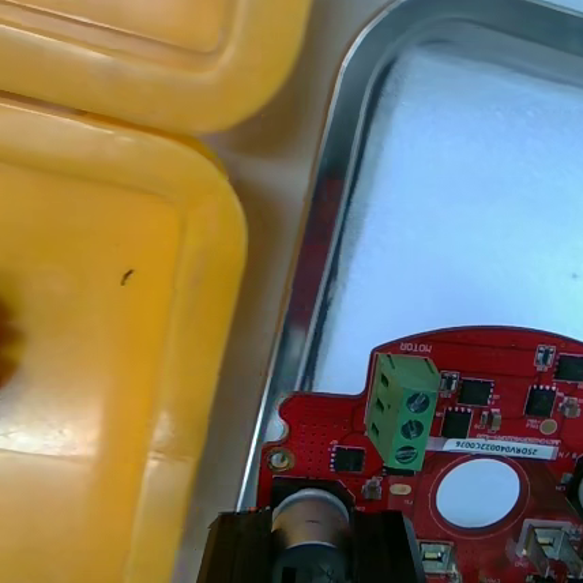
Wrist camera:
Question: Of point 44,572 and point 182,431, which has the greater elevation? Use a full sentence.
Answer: The one that's higher is point 182,431.

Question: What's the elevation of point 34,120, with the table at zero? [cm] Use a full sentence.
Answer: Relative to the table, the height of point 34,120 is 6.8 cm.

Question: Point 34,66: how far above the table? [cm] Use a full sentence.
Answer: Measured up from the table, point 34,66 is at 6.9 cm.

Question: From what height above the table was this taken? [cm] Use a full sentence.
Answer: The camera is 20.3 cm above the table.

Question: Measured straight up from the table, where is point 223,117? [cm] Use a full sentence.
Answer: Point 223,117 is 6.8 cm above the table.

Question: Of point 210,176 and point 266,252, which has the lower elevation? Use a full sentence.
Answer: Of point 210,176 and point 266,252, point 266,252 is lower.

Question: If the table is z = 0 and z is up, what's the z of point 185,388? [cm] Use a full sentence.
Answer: Relative to the table, the height of point 185,388 is 6.8 cm.

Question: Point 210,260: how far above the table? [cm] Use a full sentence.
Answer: Relative to the table, the height of point 210,260 is 6.9 cm.

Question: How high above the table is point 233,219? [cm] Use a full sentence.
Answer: Measured up from the table, point 233,219 is at 6.8 cm.

